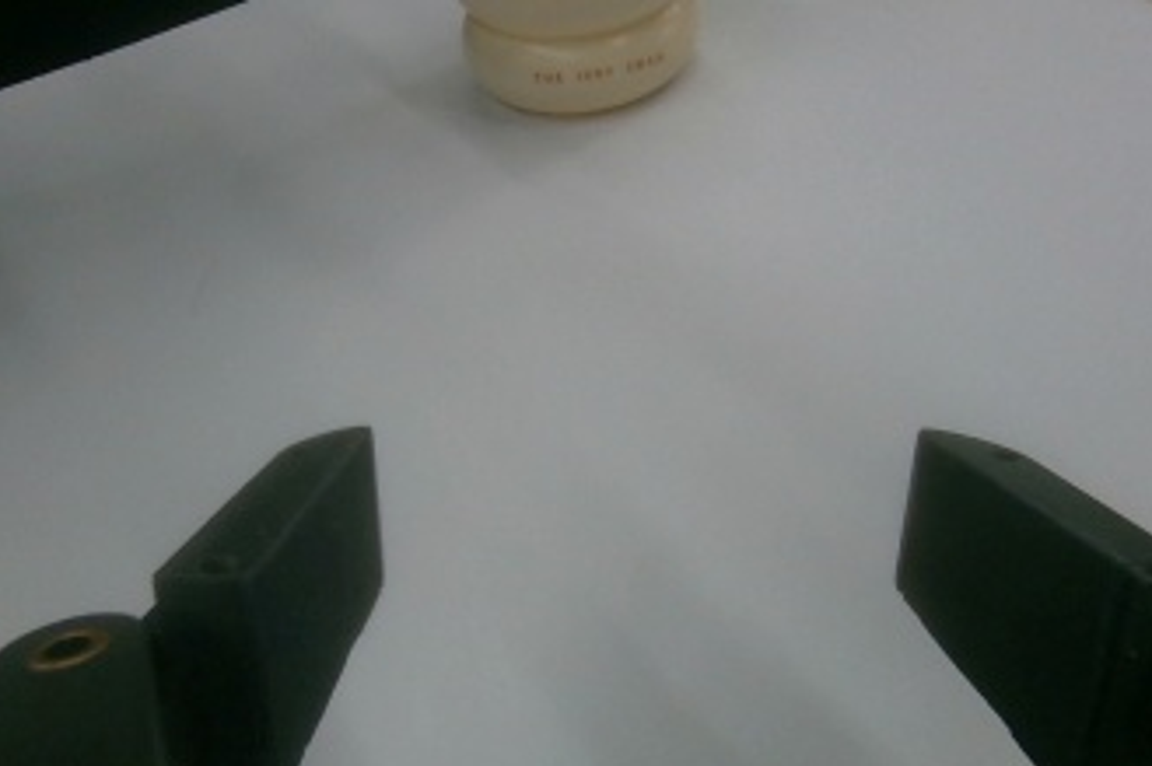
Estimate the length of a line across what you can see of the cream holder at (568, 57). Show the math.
True span ≈ 9.1 cm
Edge pixels: (470, 57), (688, 57)
Apparent span = 688 − 470 = 218 px
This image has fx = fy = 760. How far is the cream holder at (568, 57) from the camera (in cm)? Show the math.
Distance = focal length × true span ÷ apparent span = 760 × 9.1 ÷ 218 = 31.7 cm
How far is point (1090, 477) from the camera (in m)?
0.19
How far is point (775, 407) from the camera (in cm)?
21.3
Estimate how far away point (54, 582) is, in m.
0.20
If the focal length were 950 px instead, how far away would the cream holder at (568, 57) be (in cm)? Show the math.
Distance = focal length × true span ÷ apparent span = 950 × 9.1 ÷ 218 = 39.7 cm
